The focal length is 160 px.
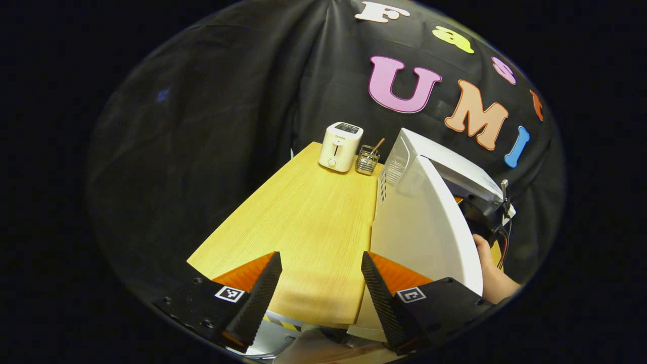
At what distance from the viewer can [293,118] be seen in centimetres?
74.0

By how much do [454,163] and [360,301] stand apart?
1.345 ft

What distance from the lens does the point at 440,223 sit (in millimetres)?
146

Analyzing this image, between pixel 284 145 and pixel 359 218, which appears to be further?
pixel 284 145

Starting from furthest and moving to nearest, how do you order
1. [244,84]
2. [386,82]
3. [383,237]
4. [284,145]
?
1. [284,145]
2. [386,82]
3. [244,84]
4. [383,237]

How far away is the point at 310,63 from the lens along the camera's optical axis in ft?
1.841

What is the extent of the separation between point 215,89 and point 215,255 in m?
0.465

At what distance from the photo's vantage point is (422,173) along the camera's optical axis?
233 millimetres

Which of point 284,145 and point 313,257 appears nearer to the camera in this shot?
point 313,257

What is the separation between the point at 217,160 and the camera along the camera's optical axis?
0.414 metres

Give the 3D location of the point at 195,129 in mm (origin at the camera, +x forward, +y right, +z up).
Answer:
(299, -331, 168)

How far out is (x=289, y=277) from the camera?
0.258 meters

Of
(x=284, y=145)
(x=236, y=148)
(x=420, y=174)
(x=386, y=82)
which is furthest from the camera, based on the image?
(x=284, y=145)

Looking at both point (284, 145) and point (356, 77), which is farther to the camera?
point (284, 145)

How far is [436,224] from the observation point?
0.153 m

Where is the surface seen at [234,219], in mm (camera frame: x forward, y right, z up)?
(334, -210, -91)

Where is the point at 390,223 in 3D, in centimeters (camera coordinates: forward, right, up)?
(29.8, 13.6, -8.5)

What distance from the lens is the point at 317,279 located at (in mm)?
266

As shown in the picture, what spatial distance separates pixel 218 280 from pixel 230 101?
50.0 cm

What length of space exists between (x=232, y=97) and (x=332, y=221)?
1.640ft

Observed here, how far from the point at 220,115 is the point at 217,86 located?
10.1 centimetres

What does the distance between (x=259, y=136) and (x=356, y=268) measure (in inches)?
23.81

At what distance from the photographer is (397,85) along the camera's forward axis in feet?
1.745
